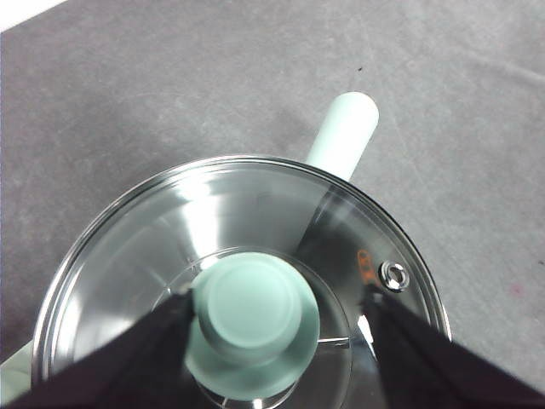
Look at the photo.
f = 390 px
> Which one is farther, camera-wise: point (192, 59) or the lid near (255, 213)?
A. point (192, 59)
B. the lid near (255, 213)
A. point (192, 59)
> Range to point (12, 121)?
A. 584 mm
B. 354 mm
B. 354 mm
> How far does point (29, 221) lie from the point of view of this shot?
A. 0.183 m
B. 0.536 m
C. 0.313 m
C. 0.313 m
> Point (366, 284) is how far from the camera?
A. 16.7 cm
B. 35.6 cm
A. 16.7 cm
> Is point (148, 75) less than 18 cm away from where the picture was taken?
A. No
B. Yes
A. No
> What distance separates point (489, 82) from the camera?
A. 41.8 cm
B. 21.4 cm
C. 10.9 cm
A. 41.8 cm
